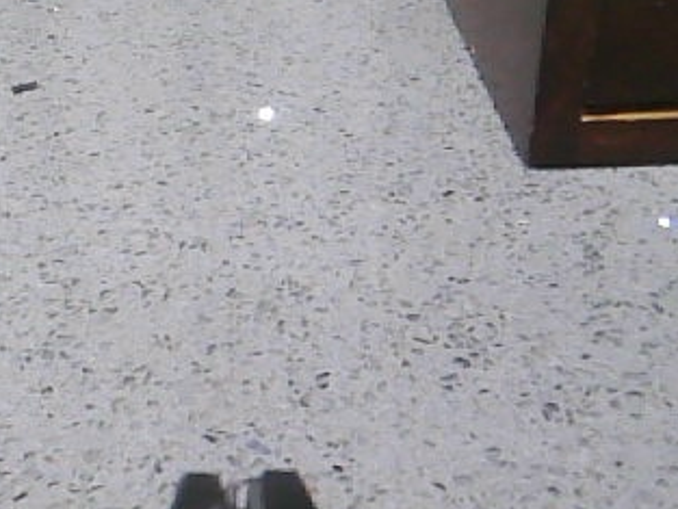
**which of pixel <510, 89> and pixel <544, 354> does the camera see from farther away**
pixel <510, 89>

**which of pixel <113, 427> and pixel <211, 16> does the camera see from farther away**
pixel <211, 16>

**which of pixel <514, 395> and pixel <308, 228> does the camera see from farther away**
pixel <308, 228>

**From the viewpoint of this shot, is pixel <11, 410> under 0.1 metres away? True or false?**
false

